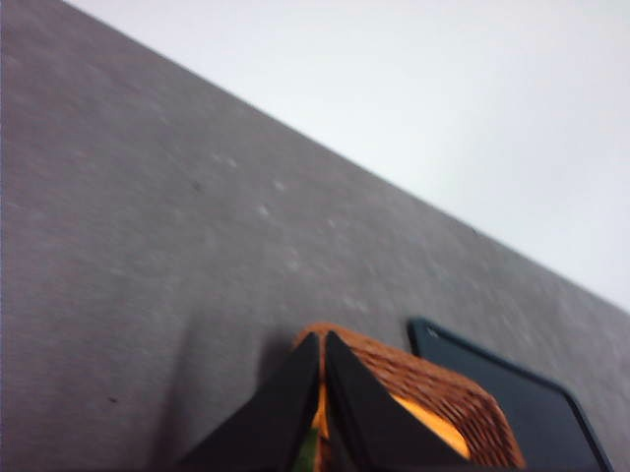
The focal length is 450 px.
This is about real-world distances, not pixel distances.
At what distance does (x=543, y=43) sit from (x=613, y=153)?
263 mm

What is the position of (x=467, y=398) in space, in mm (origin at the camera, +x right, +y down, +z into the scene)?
(114, 134, 368)

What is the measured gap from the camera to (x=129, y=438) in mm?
257

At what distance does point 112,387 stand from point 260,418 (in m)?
0.23

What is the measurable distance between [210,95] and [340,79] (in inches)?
7.76

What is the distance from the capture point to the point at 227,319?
14.23 inches

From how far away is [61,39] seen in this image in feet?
1.73

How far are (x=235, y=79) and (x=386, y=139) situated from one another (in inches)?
10.29

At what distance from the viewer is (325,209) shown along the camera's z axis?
59.0 centimetres

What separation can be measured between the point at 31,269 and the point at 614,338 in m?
0.97

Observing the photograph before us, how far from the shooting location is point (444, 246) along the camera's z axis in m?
0.73

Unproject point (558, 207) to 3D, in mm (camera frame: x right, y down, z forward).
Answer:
(445, -53, 866)

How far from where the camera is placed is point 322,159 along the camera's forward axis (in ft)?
2.32

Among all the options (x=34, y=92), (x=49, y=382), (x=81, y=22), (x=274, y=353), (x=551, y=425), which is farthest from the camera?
(x=81, y=22)

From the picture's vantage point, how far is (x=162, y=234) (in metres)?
0.39

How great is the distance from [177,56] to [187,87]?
2.56 inches

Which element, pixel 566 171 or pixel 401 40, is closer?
pixel 401 40

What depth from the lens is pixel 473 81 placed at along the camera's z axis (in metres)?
0.70

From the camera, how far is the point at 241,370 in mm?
333

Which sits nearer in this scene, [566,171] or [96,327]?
[96,327]

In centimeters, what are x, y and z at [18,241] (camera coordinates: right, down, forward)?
(-21.1, 0.4, 30.6)

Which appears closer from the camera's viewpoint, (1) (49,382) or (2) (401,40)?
(1) (49,382)

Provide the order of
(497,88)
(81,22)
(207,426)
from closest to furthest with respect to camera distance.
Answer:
(207,426)
(81,22)
(497,88)
